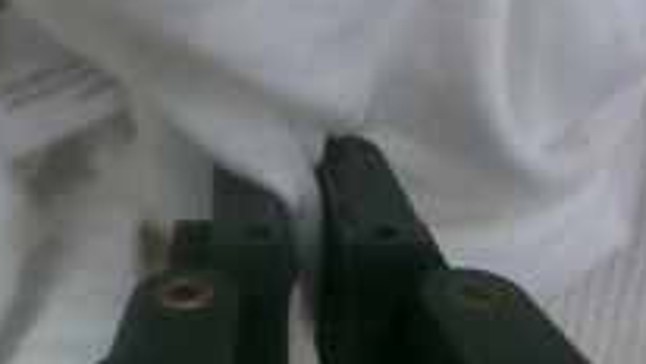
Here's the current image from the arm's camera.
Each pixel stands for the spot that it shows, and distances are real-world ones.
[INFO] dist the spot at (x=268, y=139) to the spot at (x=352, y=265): 0.9 inches
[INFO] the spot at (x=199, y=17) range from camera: 3.2 inches
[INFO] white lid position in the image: Not visible
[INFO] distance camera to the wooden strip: Wooden strip not visible
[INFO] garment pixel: (x=302, y=180)
